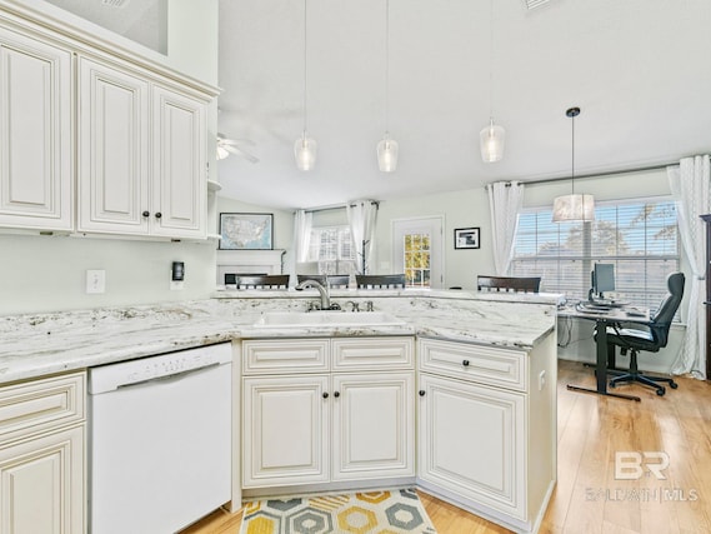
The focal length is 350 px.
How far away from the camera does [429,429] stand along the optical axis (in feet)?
5.66

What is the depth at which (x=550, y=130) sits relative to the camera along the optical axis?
11.6 feet

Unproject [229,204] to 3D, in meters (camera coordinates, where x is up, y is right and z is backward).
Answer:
(1.21, -2.46, -6.69)

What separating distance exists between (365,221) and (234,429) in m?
4.77

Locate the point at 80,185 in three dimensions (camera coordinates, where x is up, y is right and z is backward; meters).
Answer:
(0.34, -1.14, -1.41)

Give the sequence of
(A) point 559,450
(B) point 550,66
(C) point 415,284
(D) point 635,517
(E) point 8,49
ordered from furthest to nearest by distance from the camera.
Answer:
(C) point 415,284 > (B) point 550,66 > (A) point 559,450 > (D) point 635,517 > (E) point 8,49

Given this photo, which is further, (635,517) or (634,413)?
(634,413)

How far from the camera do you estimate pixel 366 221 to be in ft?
19.8

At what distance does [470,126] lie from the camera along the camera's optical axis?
3636 mm

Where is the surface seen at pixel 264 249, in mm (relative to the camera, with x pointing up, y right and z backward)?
(342, -1796, -6787)

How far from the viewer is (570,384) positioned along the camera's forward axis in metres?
3.62

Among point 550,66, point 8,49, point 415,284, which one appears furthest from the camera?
point 415,284

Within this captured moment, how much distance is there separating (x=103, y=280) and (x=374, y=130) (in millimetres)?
3045

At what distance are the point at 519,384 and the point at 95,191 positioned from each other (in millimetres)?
1962

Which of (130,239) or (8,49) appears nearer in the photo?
(8,49)

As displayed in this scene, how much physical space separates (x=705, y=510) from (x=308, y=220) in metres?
6.34

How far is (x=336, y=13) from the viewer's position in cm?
240

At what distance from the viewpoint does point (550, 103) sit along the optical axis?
3.14 meters

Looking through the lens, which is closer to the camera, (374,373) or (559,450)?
(374,373)

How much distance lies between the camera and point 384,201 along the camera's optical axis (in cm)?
602

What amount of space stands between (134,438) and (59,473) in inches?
8.6

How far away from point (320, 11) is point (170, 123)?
4.69 ft

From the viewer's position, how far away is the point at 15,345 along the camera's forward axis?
125 cm
